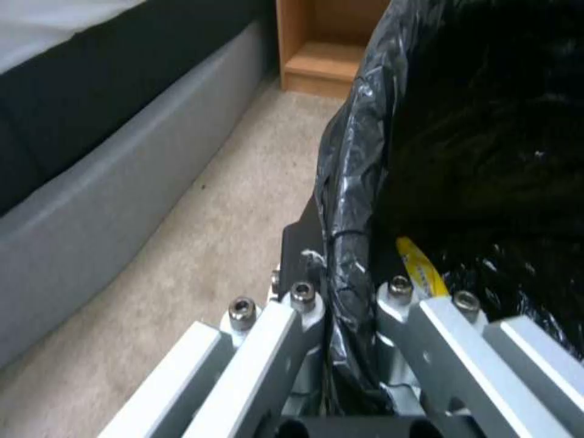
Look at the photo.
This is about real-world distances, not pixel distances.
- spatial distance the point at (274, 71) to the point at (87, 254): 29.5 inches.
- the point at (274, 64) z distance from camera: 40.8 inches.
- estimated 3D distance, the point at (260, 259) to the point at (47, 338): 14.7 inches.
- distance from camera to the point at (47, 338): 19.6 inches.
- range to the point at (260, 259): 22.7 inches.
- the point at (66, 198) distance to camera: 17.6 inches.
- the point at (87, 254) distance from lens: 19.8 inches.
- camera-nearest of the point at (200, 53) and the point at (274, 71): The point at (200, 53).
